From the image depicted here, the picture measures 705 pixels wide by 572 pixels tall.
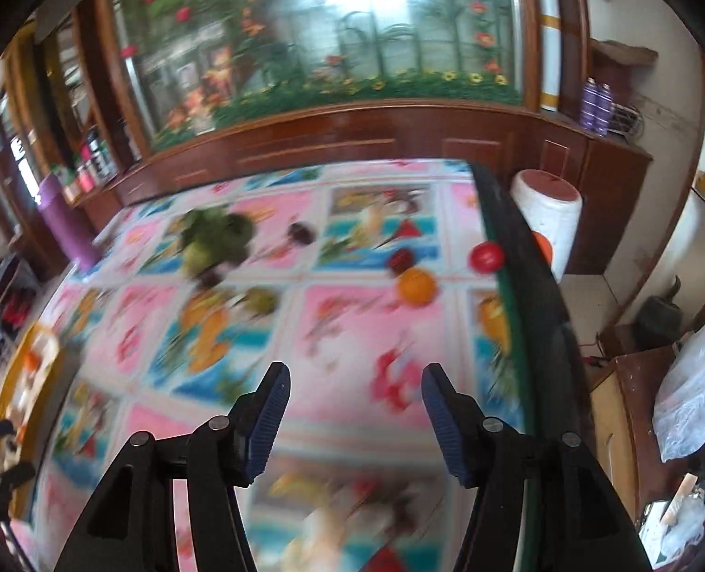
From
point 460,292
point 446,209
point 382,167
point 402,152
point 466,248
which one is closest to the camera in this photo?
point 460,292

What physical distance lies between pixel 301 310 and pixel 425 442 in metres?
0.149

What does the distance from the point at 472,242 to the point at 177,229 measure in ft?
1.377

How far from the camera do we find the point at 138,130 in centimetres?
98.6

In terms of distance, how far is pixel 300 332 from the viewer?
9.11 inches

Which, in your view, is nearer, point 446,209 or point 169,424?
point 169,424

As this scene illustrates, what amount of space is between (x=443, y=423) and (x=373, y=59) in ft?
3.885

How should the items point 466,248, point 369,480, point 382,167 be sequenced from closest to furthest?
point 369,480
point 466,248
point 382,167

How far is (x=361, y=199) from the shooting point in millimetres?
329

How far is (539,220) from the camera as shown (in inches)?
30.70

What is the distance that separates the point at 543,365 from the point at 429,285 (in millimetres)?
110

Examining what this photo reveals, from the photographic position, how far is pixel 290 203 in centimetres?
35.2

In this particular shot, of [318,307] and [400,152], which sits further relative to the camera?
[400,152]

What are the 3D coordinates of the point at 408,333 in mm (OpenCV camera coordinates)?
(43, 37, 217)

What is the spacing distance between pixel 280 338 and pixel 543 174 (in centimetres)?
108.9

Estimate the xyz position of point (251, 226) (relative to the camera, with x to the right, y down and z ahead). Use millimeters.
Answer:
(-128, -76, 342)

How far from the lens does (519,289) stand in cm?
22.1

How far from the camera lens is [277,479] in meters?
0.150

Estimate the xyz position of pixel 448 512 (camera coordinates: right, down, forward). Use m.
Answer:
(0.057, 0.133, 0.122)

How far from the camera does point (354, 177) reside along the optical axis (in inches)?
13.81

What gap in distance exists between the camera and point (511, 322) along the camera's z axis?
20.7 cm

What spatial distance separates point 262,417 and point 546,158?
1240 millimetres

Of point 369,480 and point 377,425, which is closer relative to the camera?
point 369,480
